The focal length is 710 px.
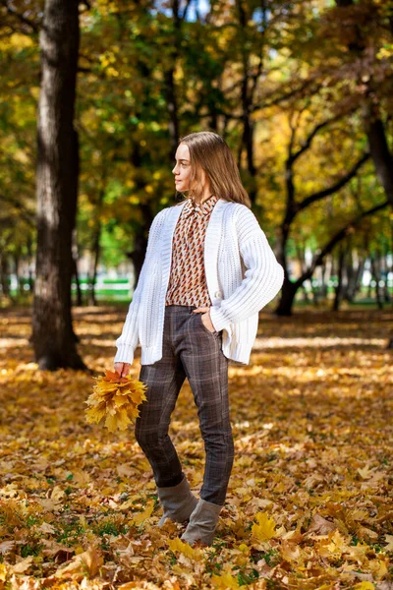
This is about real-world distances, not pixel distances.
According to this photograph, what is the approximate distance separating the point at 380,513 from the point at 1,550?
7.24 ft

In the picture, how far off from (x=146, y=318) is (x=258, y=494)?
182cm

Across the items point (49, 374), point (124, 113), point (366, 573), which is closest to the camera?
point (366, 573)

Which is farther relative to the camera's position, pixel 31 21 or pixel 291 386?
pixel 31 21

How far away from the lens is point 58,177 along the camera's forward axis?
10.3 metres

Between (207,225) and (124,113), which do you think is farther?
(124,113)

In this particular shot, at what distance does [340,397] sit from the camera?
9172 mm

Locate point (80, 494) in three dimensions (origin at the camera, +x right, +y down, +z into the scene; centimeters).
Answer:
(-80, 137, 493)

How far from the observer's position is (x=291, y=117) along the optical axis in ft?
76.6

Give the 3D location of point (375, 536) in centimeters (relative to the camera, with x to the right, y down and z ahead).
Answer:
(99, 134, 396)

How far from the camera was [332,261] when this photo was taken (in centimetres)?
3838

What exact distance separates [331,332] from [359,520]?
14.7 metres

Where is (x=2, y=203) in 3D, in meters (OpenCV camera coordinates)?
(-7.84, -3.71, 28.86)

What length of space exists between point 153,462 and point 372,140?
11620 millimetres

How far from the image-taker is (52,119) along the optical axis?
33.8 feet

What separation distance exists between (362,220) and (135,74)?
12.7 metres

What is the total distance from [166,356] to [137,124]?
1578cm

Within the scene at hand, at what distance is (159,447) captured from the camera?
3789mm

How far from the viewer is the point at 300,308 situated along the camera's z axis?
111 ft

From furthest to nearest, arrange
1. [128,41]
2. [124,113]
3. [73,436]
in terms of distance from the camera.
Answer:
1. [124,113]
2. [128,41]
3. [73,436]

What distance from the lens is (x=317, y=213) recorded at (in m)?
31.4

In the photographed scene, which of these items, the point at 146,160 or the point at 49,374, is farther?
the point at 146,160

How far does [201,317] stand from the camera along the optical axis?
138 inches
